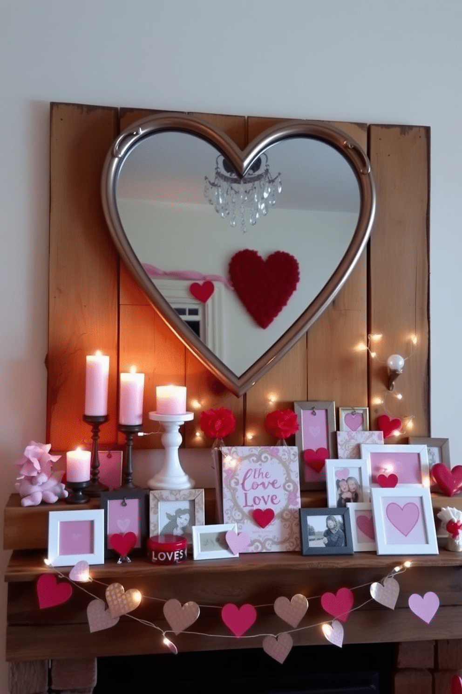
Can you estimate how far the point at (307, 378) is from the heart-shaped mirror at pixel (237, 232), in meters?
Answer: 0.46
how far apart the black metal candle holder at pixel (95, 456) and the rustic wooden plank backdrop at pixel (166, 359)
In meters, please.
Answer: 0.34
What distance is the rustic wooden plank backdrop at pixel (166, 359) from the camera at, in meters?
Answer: 2.64
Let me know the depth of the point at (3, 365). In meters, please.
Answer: 2.59
